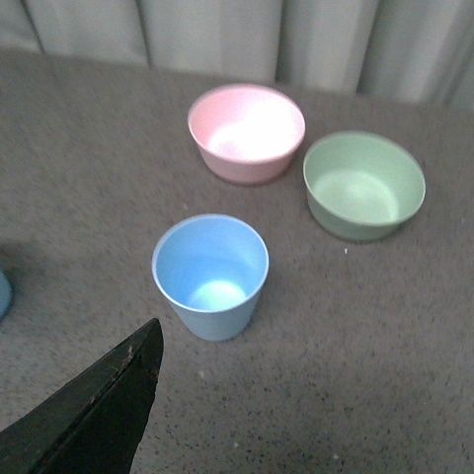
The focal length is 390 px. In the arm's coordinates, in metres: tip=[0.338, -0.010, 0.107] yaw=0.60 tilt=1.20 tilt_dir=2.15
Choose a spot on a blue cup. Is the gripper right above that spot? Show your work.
Blue cup: pixel (210, 261)
Going straight down, the gripper lands at: (273, 468)
Offset right in the image ≈ -0.057 m
Offset up in the image ≈ 0.141 m
Image right, in the arm's axes = (cos(yaw), sin(yaw)) = (cos(0.60), sin(0.60)) = (0.825, 0.565)
Image up, in the arm's axes = (-sin(yaw), cos(yaw)) = (-0.565, 0.825)
Move = offset right * image right + offset up * image up = -0.057 * (0.825, 0.565) + 0.141 * (-0.565, 0.825) = (-0.127, 0.084) m
Goal = tip + move = (0.338, -0.010) + (-0.127, 0.084) = (0.211, 0.074) m
Distance to move = sqrt((-0.127)^2 + 0.084^2) = 0.152 m
Lined up (within 0.02 m)? 0.152 >= 0.02, so no
